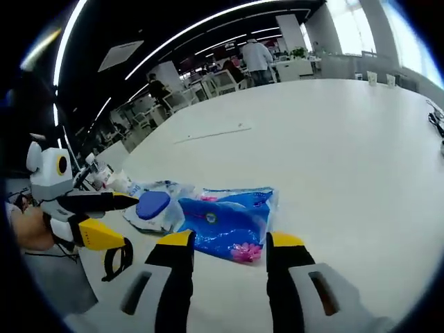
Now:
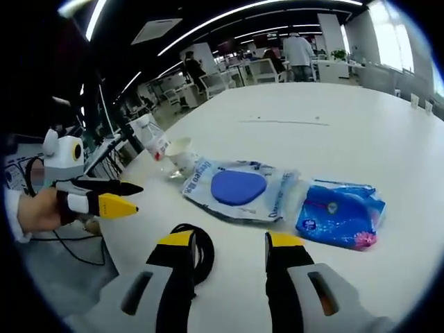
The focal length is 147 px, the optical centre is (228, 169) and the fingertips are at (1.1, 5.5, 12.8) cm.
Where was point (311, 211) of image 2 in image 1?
[192, 221]
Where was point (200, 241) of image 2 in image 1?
[128, 249]
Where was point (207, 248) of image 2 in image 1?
[130, 255]
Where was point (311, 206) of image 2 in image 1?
[192, 217]
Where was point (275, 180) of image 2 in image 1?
[176, 195]
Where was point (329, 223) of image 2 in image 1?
[211, 233]
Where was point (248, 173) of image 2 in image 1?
[159, 191]
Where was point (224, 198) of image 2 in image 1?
[141, 214]
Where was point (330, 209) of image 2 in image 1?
[209, 220]
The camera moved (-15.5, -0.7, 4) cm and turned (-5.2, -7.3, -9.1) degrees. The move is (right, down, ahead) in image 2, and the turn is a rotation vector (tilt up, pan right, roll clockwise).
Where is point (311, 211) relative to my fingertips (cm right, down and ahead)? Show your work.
Same point in image 1: (192, 221)
Lens distortion: too large to triangulate
Depth by eye ≈ 17.8 cm
Right of the camera ≈ 11.9 cm
Down from the camera ≈ 6.0 cm
From the fingertips = (right, down, depth) - fingertips = (11.9, 6.0, 17.8) - (1.1, 5.5, 12.8) = (10.8, 0.5, 5.0) cm
Between the fingers? no
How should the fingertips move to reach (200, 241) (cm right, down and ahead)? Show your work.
Same point in image 1: (128, 249)
Lens distortion: too large to triangulate
Depth by eye ≈ 20.7 cm
Right of the camera ≈ -4.3 cm
Down from the camera ≈ 11.2 cm
From the fingertips = (right, down, depth) - fingertips = (-4.3, 11.2, 20.7) - (1.1, 5.5, 12.8) = (-5.4, 5.7, 7.9) cm
Between the fingers? no
